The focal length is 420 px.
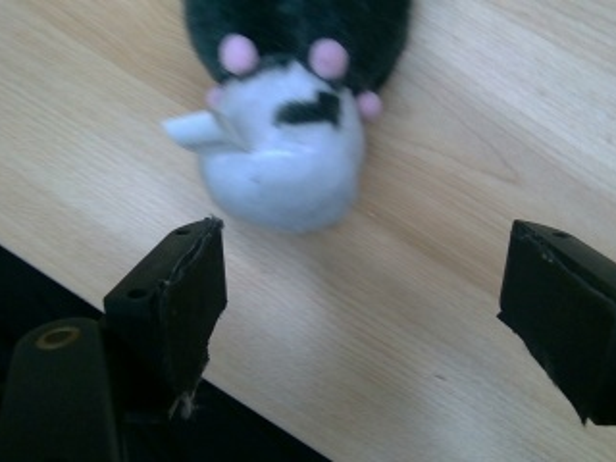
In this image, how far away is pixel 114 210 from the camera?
0.178 meters

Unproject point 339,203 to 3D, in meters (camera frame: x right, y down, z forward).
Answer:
(0.010, -0.009, 0.127)

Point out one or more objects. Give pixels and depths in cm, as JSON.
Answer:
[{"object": "plush toy", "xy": [291, 143], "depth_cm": 11.5}, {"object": "table", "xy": [538, 126], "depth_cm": 15.2}]

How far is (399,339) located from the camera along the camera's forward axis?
16.5 cm

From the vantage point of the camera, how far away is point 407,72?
0.158 metres

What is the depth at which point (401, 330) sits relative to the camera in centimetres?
16.4

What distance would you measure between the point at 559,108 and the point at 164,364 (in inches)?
6.18

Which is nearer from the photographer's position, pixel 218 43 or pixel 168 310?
pixel 168 310

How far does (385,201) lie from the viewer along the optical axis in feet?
0.531

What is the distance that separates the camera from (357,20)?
0.121 meters

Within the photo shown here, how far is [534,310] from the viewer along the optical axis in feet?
0.282

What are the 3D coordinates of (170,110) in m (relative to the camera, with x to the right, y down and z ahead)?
(-0.056, -0.049, 0.172)

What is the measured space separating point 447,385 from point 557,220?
77 mm

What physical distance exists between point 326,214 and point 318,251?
0.133 feet

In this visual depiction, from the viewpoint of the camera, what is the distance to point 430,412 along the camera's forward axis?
165mm

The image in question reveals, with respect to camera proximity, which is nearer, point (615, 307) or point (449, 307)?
point (615, 307)

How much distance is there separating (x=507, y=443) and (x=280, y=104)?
6.07 inches
